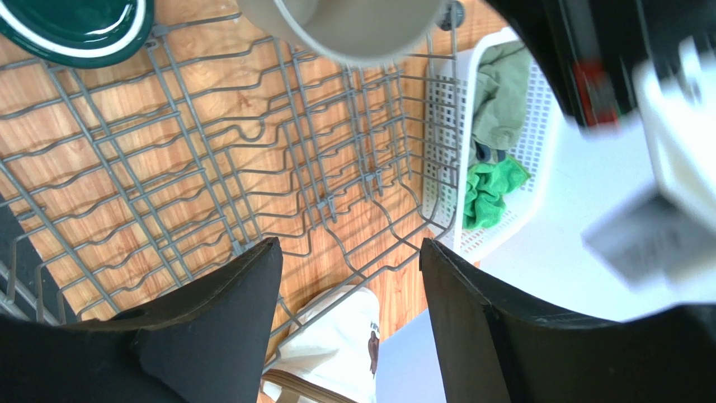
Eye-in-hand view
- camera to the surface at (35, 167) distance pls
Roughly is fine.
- Approximately 28 centimeters.
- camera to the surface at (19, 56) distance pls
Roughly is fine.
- Approximately 25 centimeters.
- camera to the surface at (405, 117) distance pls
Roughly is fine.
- Approximately 51 centimeters.
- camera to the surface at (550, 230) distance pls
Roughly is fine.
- Approximately 70 centimeters.
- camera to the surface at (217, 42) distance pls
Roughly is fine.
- Approximately 33 centimeters.
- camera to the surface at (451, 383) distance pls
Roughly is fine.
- Approximately 10 centimeters.
